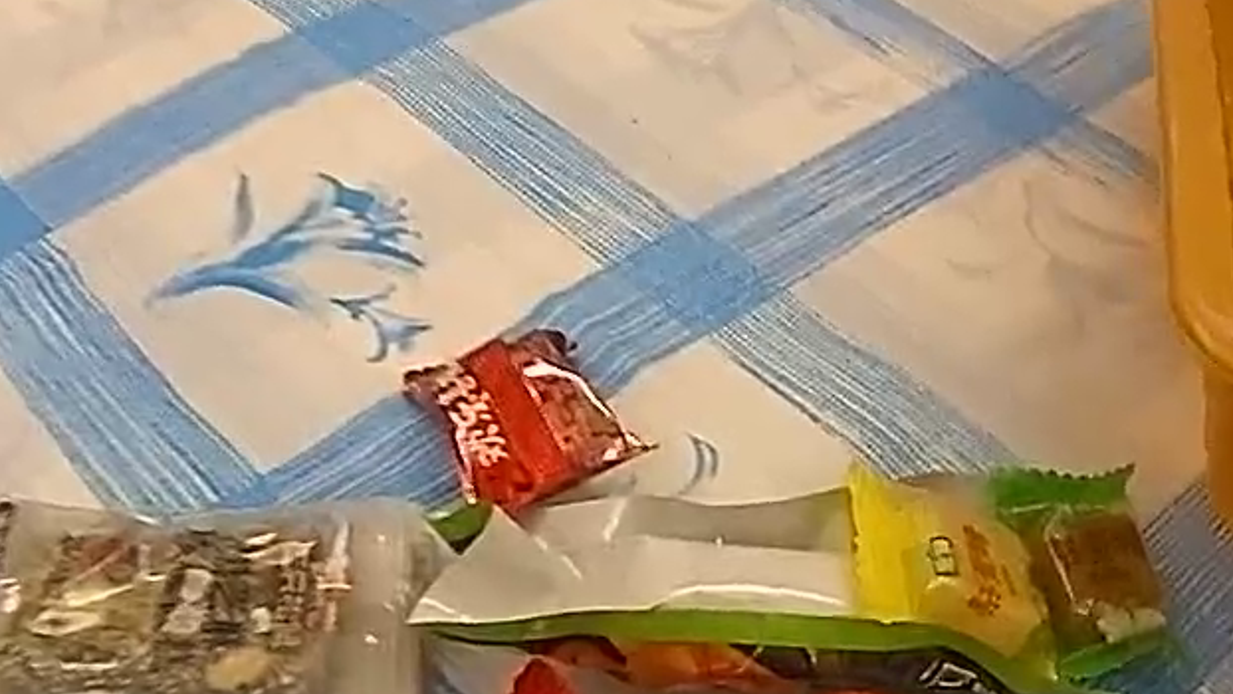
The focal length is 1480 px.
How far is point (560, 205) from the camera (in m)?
0.317
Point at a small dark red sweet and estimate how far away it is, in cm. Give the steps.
Pixel: (522, 419)
Edge pixels: (455, 455), (584, 380)
Apparent size = sqrt((584 - 455)^2 + (455 - 380)^2) = 149 px
Real size ≈ 2.7 cm
Distance = focal length * real size / apparent size = 1480 * 2.7 / 149 = 26.8 cm
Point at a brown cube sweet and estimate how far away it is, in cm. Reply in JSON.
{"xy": [1093, 568], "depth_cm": 24.8}
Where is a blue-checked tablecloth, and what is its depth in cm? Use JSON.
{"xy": [82, 12], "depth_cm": 36.0}
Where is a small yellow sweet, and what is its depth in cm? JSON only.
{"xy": [954, 558], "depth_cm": 23.2}
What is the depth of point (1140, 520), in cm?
27.4
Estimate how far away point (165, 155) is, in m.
0.323
